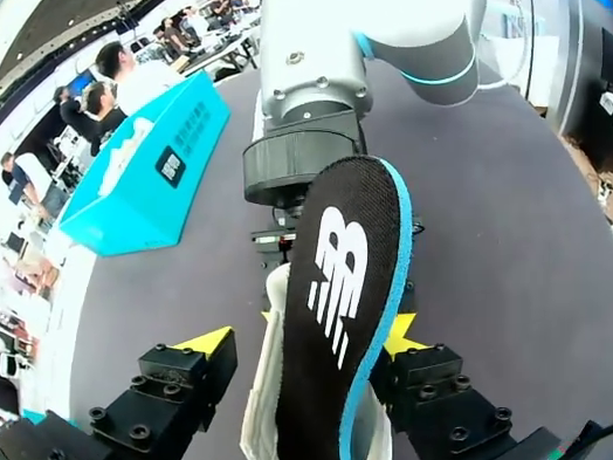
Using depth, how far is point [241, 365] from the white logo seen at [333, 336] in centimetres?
18.9
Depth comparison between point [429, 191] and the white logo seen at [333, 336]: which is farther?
point [429, 191]
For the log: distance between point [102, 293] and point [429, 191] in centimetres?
58.9
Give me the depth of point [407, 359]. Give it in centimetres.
7.3
